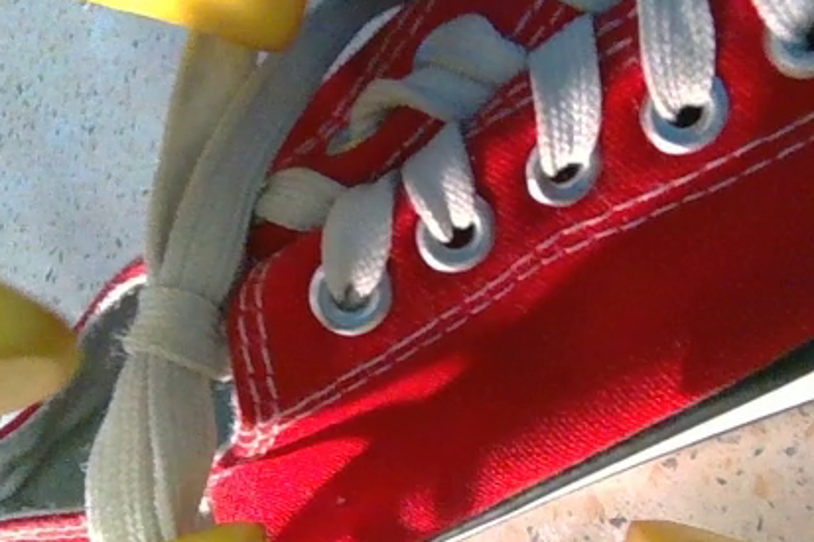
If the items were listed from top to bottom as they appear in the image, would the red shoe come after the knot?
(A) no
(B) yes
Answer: (A) no
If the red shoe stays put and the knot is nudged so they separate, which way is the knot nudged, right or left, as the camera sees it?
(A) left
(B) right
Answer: (A) left
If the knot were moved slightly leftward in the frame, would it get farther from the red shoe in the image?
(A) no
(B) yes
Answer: (B) yes
